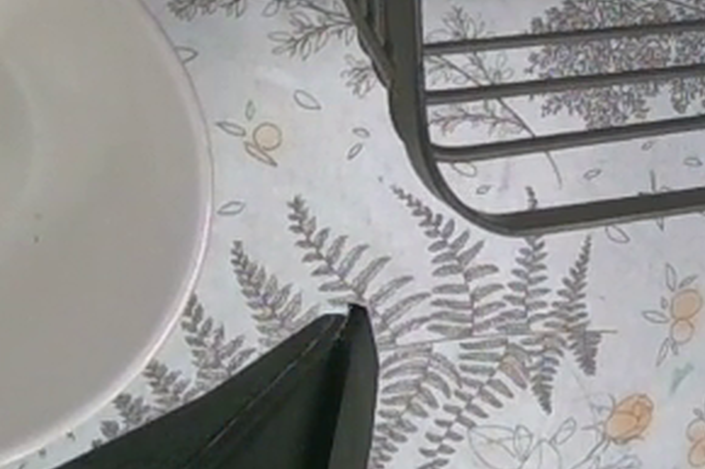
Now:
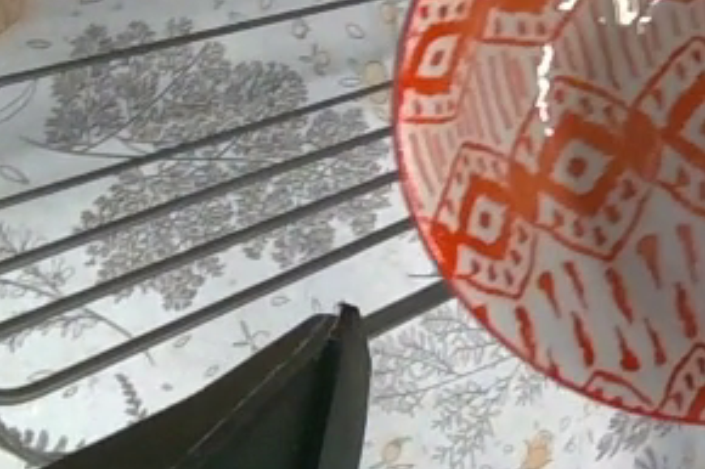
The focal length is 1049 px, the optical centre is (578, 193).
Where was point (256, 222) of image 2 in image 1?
[686, 65]
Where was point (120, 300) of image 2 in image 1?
[547, 103]
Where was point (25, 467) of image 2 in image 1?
[429, 248]
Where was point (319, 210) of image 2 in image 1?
out of view
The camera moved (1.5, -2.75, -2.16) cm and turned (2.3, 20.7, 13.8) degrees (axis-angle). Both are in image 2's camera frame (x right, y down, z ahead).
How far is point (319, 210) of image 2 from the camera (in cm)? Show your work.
Same point in image 1: out of view, so can't triangulate
Estimated depth ≈ 37.3 cm
